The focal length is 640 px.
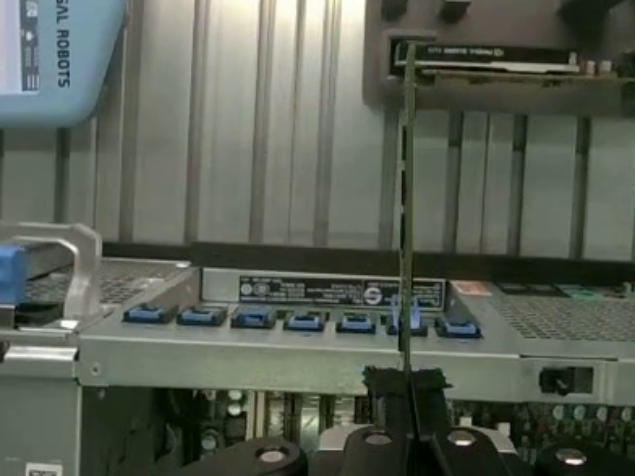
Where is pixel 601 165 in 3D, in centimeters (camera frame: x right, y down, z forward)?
(17.6, -4.4, 37.9)

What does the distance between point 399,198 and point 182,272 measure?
5.27 inches

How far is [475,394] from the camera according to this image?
22.6 cm

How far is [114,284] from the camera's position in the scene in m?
0.325

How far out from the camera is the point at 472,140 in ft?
1.257

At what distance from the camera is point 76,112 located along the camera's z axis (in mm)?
355

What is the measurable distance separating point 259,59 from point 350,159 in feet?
0.268

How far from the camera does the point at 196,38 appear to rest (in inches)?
15.16

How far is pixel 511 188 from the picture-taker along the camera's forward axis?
384 mm

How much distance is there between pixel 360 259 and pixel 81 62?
0.619ft

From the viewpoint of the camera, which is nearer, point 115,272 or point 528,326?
point 528,326

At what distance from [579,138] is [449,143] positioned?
8.1cm

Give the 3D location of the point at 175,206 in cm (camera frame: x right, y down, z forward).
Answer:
(-8.5, -2.0, 39.6)

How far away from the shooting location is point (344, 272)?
0.381 metres

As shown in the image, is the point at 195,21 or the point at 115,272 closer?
the point at 115,272

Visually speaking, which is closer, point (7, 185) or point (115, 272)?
point (115, 272)

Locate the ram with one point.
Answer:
(405,216)

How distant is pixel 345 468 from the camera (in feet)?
0.326
